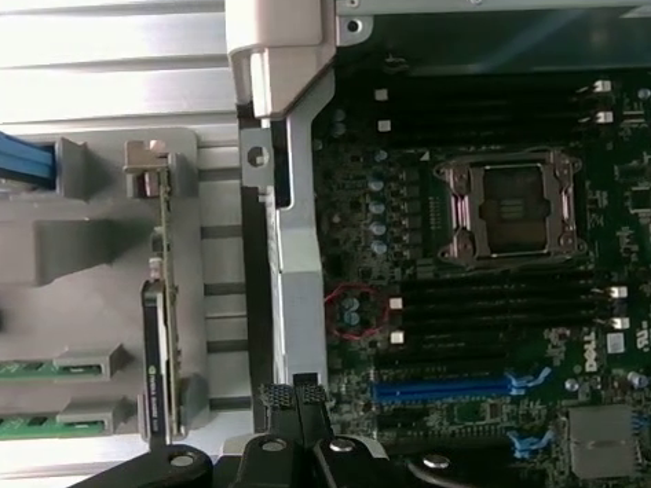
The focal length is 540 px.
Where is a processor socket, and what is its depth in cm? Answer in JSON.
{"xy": [512, 209], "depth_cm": 36.2}
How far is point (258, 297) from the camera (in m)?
0.364
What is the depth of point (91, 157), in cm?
37.0
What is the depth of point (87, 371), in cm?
34.5
